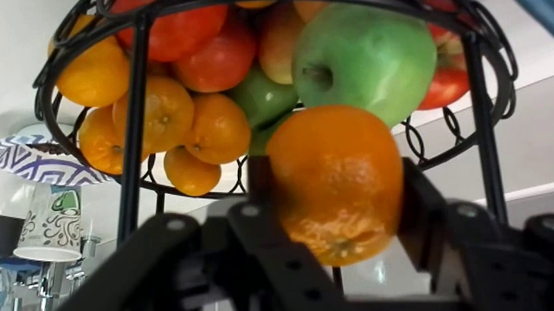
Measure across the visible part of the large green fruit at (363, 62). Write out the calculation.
Physical span ≈ 6.7 cm
Endpoints: (295, 46), (431, 79)
Apparent span = √((431 − 295)² + (79 − 46)²) = 140 px
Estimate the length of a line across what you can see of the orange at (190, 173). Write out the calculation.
Physical span ≈ 4.8 cm
Endpoints: (164, 160), (215, 186)
Apparent span = √((215 − 164)² + (186 − 160)²) = 57 px
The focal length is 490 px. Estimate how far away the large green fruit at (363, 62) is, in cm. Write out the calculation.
Distance from the camera = focal length × physical span ÷ apparent span = 490 × 6.7 ÷ 140 = 23.4 cm
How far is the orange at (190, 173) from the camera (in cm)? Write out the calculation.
Distance from the camera = focal length × physical span ÷ apparent span = 490 × 4.8 ÷ 57 = 41.3 cm
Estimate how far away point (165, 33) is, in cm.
26.4
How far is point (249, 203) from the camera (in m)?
0.13
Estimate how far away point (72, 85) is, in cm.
27.2
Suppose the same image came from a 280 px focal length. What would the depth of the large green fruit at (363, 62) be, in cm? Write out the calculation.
Distance from the camera = focal length × physical span ÷ apparent span = 280 × 6.7 ÷ 140 = 13.4 cm
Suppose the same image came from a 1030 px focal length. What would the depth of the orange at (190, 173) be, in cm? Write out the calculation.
Distance from the camera = focal length × physical span ÷ apparent span = 1030 × 4.8 ÷ 57 = 86.7 cm
